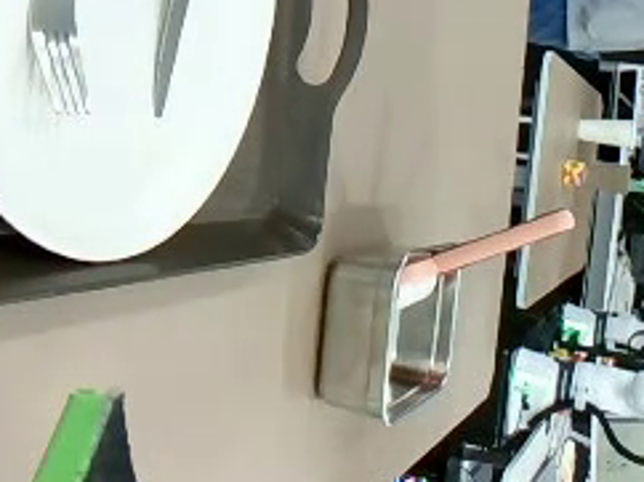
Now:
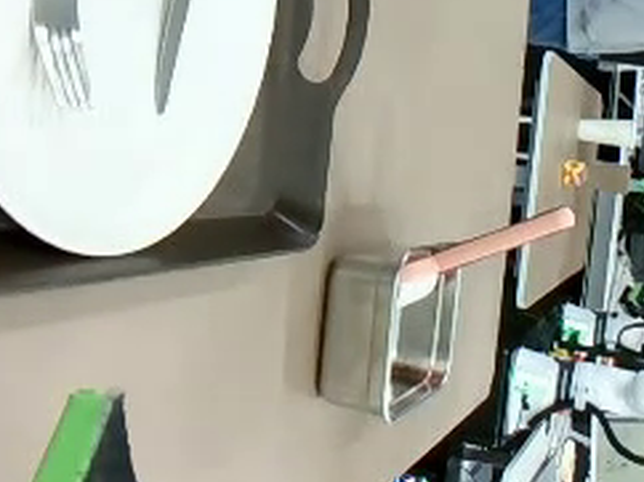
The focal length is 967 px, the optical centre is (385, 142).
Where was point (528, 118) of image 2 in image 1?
[528, 118]
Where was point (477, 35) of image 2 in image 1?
[477, 36]
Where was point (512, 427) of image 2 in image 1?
[512, 427]
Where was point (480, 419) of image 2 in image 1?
[480, 419]
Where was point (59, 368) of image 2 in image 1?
[58, 371]
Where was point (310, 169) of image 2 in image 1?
[308, 170]
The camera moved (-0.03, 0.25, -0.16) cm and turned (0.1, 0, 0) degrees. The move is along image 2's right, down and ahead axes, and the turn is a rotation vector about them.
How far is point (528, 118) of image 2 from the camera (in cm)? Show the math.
Same point in image 1: (528, 118)
Lens distortion: small
Without the rotation = (528, 118) rotated by (-0.1, 0, 0) degrees = (528, 120)
Shift in y = 120 - 118 = 2 px, too small to triangulate
Depth ≈ 228.6 cm
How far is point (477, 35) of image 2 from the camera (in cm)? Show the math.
Same point in image 1: (477, 36)
Lens distortion: small
Without the rotation = (477, 36) rotated by (-0.1, 0, 0) degrees = (477, 38)
Shift in y = 38 - 35 = 3 px, too small to triangulate
Depth ≈ 102.9 cm
